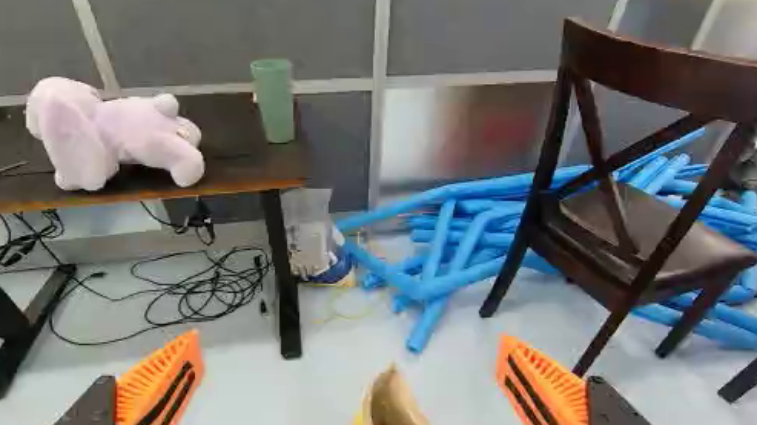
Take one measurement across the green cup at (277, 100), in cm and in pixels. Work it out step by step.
True size ≈ 8.7 cm
Opposite edges: (255, 102), (294, 100)
Apparent size = √((294 − 255)² + (102 − 100)²) = 39 px
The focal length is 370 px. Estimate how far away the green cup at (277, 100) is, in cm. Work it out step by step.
Depth = focal length × true size ÷ apparent size = 370 × 8.7 ÷ 39 = 82.5 cm
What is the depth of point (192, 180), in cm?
72.6
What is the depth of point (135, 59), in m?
1.131
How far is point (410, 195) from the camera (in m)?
1.611
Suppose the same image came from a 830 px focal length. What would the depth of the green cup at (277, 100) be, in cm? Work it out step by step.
Depth = focal length × true size ÷ apparent size = 830 × 8.7 ÷ 39 = 185.2 cm
